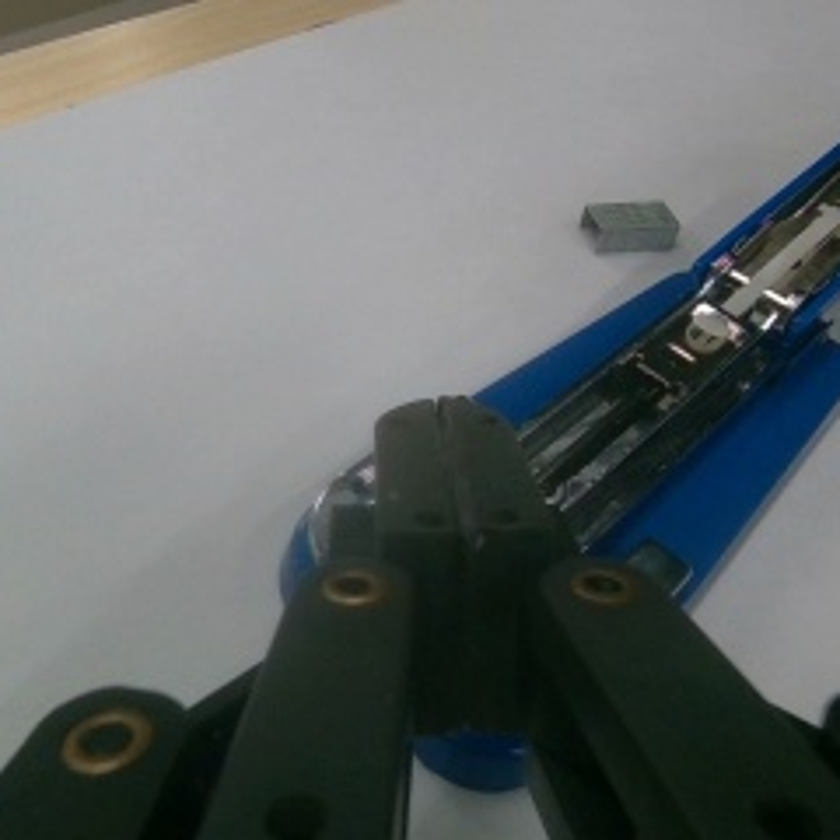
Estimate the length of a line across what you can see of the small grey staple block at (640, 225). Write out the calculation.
Real size: about 2.5 cm
Edge pixels: (582, 225), (677, 225)
Size in pixels = 677 - 582 = 95 px
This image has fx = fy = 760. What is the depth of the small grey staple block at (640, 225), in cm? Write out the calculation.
Distance = focal length * real size / size in pixels = 760 * 2.5 / 95 = 20.0 cm
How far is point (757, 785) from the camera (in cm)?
4.9
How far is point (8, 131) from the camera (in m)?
0.237
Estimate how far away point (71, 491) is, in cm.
14.9
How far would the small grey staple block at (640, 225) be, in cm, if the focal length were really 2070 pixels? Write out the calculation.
Distance = focal length * real size / size in pixels = 2070 * 2.5 / 95 = 54.5 cm
